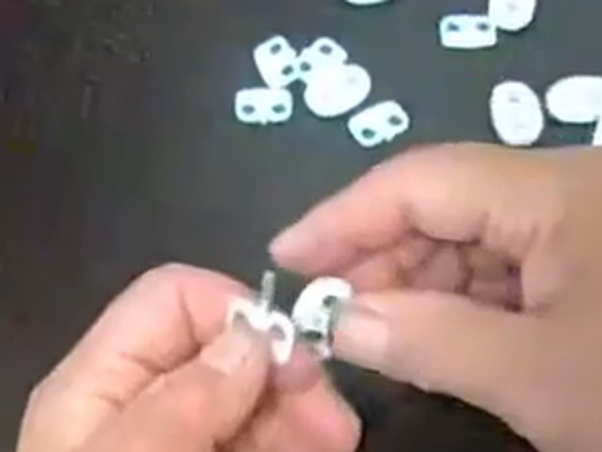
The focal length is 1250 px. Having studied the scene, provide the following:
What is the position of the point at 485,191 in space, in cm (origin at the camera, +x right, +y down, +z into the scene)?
(4.2, -0.8, 28.4)

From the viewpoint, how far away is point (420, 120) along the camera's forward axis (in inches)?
16.23

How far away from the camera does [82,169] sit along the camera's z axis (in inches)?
16.19

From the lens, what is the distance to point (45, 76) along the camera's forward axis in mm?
409

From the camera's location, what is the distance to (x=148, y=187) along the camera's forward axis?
0.41 metres

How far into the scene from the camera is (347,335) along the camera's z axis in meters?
0.31

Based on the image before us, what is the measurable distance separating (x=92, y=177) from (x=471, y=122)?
126 millimetres

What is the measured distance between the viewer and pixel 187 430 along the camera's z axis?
280 millimetres

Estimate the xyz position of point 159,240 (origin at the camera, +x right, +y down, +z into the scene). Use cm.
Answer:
(-4.7, 0.5, 41.0)

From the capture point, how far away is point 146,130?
414 millimetres

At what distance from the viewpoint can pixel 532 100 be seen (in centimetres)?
41.1

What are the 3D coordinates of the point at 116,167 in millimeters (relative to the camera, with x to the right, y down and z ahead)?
(-61, -19, 411)

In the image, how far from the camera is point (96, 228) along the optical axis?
41.1 cm

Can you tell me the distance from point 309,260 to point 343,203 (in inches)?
0.70

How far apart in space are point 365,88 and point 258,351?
0.478 ft
